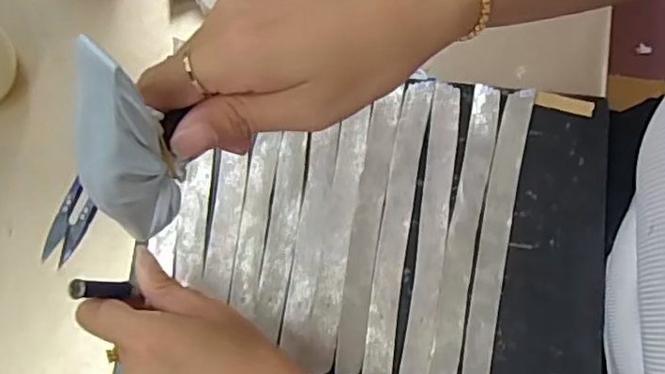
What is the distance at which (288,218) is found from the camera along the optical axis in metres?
0.399

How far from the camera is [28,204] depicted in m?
0.438

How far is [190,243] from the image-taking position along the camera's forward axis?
39.7cm

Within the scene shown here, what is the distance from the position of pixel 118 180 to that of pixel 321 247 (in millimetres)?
181

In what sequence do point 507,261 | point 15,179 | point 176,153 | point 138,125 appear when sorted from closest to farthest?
point 138,125 < point 176,153 < point 507,261 < point 15,179

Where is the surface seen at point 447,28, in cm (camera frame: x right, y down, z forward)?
(4.9, -6.7, 26.1)

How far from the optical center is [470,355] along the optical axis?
372 millimetres

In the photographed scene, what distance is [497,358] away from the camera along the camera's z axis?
1.229 feet

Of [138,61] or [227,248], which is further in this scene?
[138,61]

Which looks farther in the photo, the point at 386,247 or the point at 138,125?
the point at 386,247

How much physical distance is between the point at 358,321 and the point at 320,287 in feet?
0.107

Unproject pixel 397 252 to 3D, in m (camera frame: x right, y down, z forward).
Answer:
(0.042, 0.043, 0.391)

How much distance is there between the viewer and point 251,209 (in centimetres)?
40.1

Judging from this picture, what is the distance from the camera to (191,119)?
247 mm

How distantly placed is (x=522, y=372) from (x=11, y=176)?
14.68 inches

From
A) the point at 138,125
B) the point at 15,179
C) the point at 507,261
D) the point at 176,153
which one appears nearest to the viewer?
the point at 138,125

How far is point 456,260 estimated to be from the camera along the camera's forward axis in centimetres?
38.9

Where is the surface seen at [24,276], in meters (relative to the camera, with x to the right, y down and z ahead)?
(-0.210, 0.062, 0.428)

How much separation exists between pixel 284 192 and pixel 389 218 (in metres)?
0.071

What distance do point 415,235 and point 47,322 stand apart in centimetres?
25.6

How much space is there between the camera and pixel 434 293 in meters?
0.384

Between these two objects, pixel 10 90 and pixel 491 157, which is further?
pixel 10 90

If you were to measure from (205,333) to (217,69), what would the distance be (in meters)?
0.139
